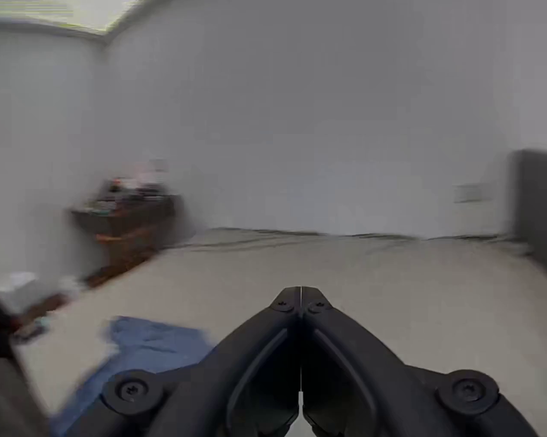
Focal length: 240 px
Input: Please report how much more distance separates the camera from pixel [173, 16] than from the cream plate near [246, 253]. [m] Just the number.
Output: No cream plate visible
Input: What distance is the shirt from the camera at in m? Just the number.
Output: 0.69
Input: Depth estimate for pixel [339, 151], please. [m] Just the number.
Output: 1.26
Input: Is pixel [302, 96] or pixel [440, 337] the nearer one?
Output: pixel [440, 337]
